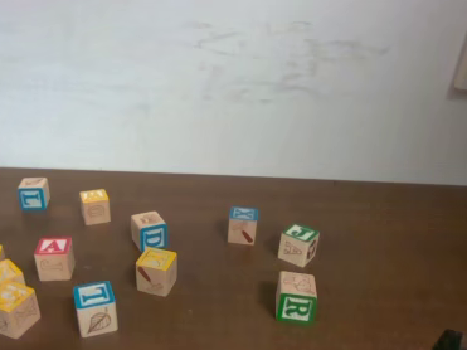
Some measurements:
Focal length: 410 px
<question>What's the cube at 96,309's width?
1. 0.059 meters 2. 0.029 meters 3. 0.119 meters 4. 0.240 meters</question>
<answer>2</answer>
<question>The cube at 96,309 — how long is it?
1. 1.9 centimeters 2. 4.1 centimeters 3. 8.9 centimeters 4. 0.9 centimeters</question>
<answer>2</answer>
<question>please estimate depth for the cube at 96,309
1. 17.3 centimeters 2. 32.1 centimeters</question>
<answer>2</answer>
